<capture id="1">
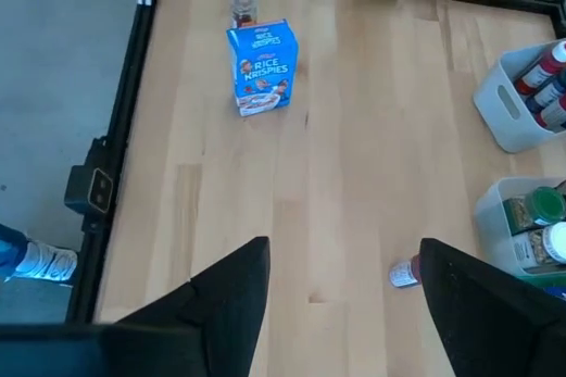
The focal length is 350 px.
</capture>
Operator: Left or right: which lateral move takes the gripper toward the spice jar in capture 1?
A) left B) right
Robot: B) right
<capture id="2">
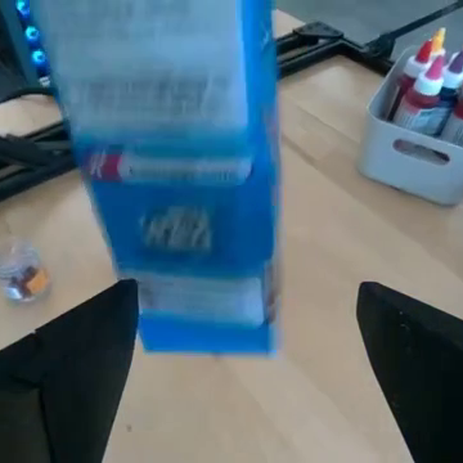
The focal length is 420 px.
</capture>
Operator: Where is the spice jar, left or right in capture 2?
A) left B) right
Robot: A) left
